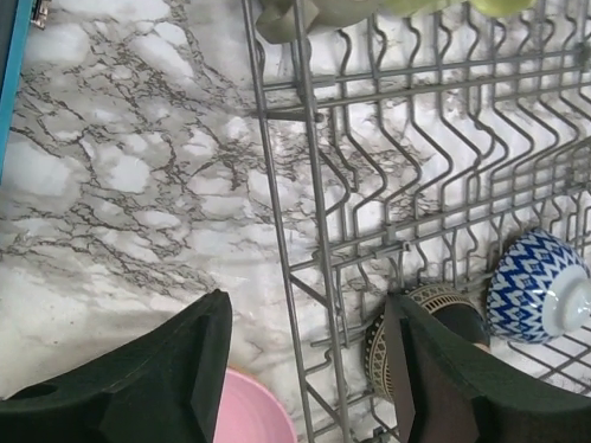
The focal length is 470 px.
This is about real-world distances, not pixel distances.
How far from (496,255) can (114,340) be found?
337 millimetres

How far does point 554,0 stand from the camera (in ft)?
1.281

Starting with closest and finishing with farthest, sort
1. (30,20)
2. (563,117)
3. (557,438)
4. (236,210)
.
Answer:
1. (557,438)
2. (30,20)
3. (236,210)
4. (563,117)

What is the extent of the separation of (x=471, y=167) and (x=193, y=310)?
0.326 meters

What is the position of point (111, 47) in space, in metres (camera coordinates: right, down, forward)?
(-0.096, -0.091, 0.255)

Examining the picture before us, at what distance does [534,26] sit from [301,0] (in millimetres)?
263

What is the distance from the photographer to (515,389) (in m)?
0.071

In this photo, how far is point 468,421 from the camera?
64 millimetres

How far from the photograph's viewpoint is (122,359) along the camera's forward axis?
0.091 meters

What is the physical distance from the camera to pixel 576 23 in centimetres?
40.5

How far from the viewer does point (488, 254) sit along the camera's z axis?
425mm

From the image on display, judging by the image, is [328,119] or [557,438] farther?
[328,119]

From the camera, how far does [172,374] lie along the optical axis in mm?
92

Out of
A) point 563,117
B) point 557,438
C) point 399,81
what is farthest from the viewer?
point 563,117

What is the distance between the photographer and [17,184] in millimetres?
249

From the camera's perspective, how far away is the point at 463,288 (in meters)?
0.416

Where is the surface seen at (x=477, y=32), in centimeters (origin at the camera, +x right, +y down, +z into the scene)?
(14.1, -14.6, 35.5)

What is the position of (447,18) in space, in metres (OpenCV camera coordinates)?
(0.114, -0.152, 0.347)

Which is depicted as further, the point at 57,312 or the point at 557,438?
the point at 57,312

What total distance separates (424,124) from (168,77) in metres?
0.193

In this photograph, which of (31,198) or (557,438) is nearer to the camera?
(557,438)

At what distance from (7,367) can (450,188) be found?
33.5 cm

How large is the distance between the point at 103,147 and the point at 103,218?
4.0 cm
